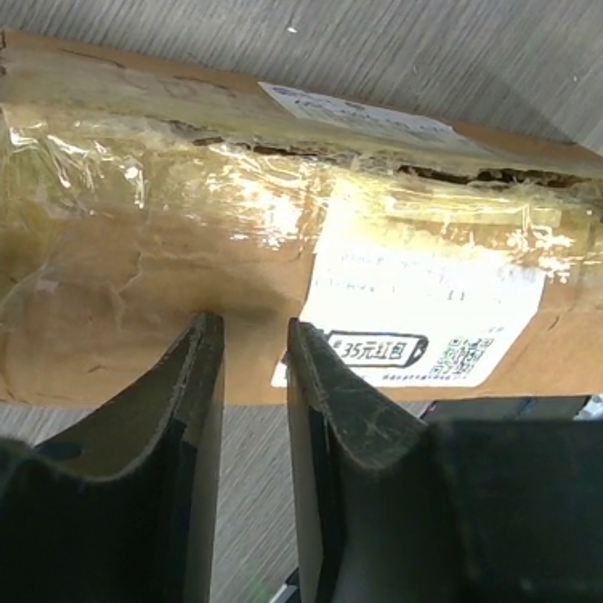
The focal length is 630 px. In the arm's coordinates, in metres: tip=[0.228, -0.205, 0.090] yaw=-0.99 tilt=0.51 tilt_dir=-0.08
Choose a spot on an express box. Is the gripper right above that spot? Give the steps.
Express box: pixel (154, 247)
Where the gripper would land: (250, 324)
Gap right in the image ≈ -0.022 m
Gap up in the image ≈ 0.024 m
Image right, in the arm's axes = (cos(yaw), sin(yaw)) = (cos(-0.99), sin(-0.99)) = (0.549, -0.836)
Image up, in the arm's axes = (-sin(yaw), cos(yaw)) = (0.836, 0.549)
Move = gap right · image right + gap up · image up = -0.022 · (0.549, -0.836) + 0.024 · (0.836, 0.549) = (0.008, 0.032) m
Target = tip + move = (0.228, -0.205) + (0.008, 0.032) = (0.236, -0.173) m
Distance to move = √(0.008² + 0.032²) = 0.033 m
Lined up (within 0.02 m)? 0.033 ≥ 0.02, so no
